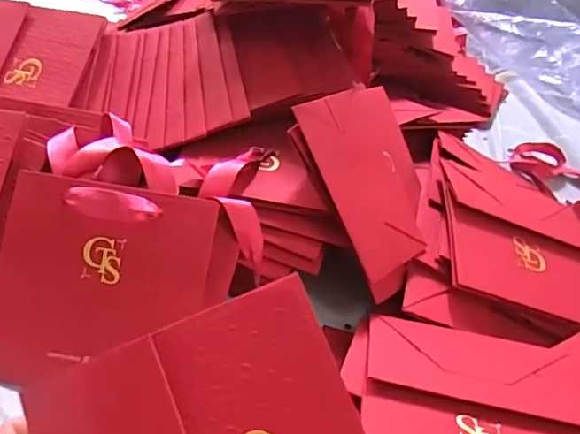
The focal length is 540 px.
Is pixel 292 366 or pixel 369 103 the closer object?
pixel 292 366

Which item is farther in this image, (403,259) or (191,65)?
(191,65)

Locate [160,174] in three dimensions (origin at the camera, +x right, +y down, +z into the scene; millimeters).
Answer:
(-90, -30, 375)

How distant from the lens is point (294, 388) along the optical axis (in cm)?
24.3

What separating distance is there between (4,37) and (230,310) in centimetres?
38.3

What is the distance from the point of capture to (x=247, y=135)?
1.523ft

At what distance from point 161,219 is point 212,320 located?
0.143 metres

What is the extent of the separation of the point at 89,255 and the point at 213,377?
16.4 centimetres

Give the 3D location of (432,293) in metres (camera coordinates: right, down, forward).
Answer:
(0.108, 0.058, 0.420)

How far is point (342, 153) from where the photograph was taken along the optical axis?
1.338 ft

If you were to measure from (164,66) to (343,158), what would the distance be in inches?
7.71

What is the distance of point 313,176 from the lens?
398 mm

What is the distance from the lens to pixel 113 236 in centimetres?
36.5

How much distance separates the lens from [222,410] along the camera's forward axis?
24.3 cm

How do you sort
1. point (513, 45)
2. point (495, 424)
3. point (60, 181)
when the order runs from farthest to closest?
point (513, 45) → point (60, 181) → point (495, 424)

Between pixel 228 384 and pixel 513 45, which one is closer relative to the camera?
pixel 228 384

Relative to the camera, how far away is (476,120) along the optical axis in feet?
2.066

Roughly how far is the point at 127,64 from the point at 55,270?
0.212 meters

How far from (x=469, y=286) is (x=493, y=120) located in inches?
15.93

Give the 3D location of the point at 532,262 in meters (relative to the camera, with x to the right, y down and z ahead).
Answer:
(0.196, 0.037, 0.451)

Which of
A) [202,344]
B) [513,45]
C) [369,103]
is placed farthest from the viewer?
[513,45]

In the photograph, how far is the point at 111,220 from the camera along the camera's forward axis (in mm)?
364

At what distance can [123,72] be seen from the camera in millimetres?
478
